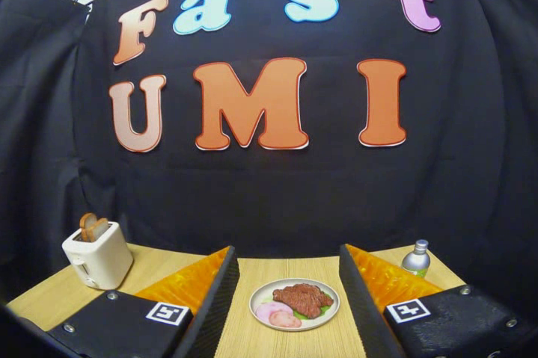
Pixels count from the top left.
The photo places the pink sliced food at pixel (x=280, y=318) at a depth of 379 mm.
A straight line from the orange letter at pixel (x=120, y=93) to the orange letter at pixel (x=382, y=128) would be 950 mm long.
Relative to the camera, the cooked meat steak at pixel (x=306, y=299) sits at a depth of 429 mm.
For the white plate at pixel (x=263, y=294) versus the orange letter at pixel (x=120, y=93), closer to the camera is the white plate.
